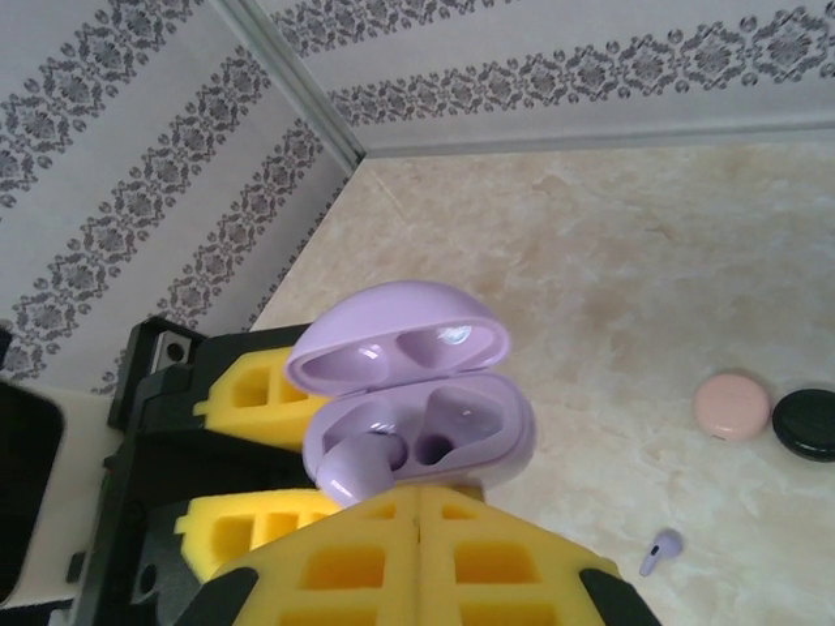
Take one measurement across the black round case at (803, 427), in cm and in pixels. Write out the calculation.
True span ≈ 4.6 cm
Endpoints: (803, 389), (803, 457)
Span in the image = 457 - 389 = 68 px
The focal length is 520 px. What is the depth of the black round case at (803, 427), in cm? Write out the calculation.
Distance from the camera = focal length * true span / span in the image = 520 * 4.6 / 68 = 35.2 cm
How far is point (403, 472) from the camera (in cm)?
10.1
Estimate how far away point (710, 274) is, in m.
0.444
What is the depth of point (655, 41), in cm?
49.5
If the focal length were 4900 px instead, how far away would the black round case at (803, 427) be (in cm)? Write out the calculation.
Distance from the camera = focal length * true span / span in the image = 4900 * 4.6 / 68 = 331.5 cm
